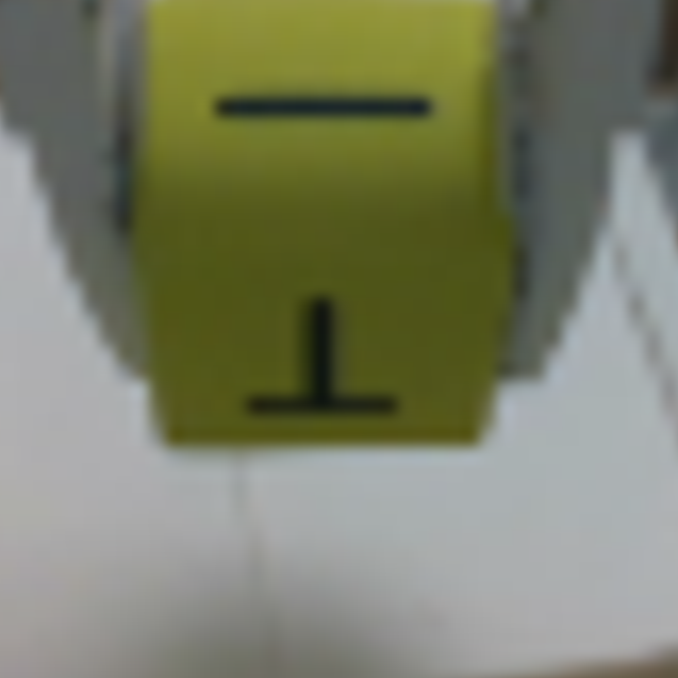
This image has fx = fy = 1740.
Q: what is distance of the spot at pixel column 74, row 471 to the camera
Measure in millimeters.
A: About 261 millimeters from the camera.
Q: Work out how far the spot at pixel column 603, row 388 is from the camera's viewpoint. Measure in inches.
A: I'd estimate 11.4 inches.
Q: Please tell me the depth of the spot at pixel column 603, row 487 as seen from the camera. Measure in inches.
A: I'd say 11.0 inches.
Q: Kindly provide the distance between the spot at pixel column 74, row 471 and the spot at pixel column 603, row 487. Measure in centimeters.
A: Approximately 8.4 centimeters.
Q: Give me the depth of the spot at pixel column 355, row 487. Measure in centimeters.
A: Estimated at 27.0 centimeters.
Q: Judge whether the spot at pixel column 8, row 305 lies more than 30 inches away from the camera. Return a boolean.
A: False
